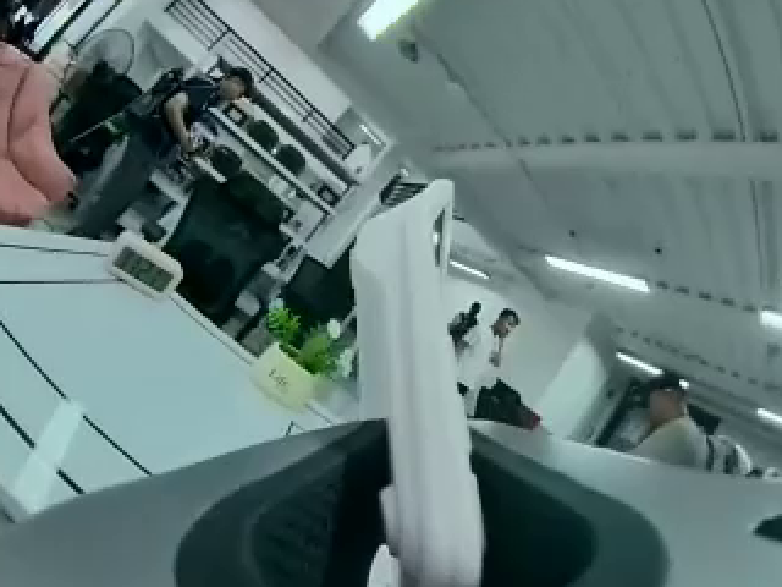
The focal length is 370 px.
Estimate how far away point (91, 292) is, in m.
0.464
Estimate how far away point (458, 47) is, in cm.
262.3
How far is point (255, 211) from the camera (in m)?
1.718
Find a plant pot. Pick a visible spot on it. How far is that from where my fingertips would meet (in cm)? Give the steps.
Where the fingertips would meet: at (434, 418), depth ≈ 11.0 cm
Plant pot: at (282, 377), depth ≈ 63.3 cm
Forward = object depth − fingertip depth = 63.3 − 11.0 = 52.3 cm
Right of the fingertips ≈ -24.0 cm
Down from the fingertips ≈ 18.3 cm
Straight-line distance = √(forward² + right² + down²) = √(52.3² + (-24.0)² + 18.3²) = 60.4 cm
